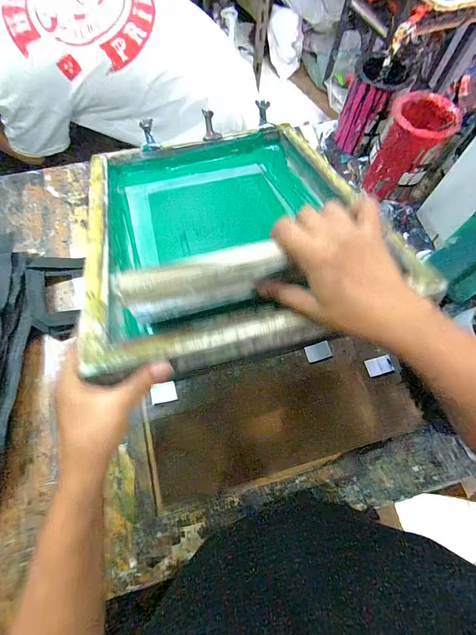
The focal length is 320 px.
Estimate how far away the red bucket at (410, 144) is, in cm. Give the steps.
Edge pixels: (362, 187), (451, 102)
Physical span ≈ 23.0 cm
Span in the image = √((451 - 362)² + (187 - 102)²) = 123 px
Distance = focal length · physical span / span in the image = 320 · 23.0 / 123 = 59.8 cm
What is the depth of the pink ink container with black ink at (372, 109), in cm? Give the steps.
Edge pixels: (399, 59), (337, 149)
Physical span ≈ 22.0 cm
Span in the image = √((399 - 337)² + (149 - 59)²) = 109 px
Distance = focal length · physical span / span in the image = 320 · 22.0 / 109 = 64.6 cm
